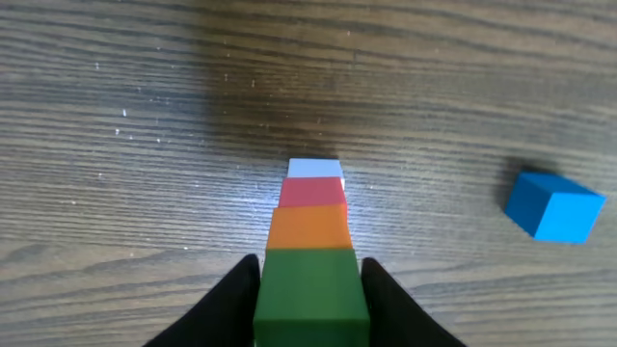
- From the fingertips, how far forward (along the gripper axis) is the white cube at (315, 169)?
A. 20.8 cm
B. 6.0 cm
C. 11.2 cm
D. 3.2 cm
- B.
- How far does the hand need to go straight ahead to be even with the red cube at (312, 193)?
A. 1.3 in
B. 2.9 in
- A.
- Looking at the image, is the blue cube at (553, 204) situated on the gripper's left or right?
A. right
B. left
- A.
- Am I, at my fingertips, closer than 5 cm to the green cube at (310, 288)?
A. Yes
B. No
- A.
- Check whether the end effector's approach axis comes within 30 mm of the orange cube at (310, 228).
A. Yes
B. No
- A.
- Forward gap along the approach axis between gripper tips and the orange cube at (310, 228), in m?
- 0.007 m
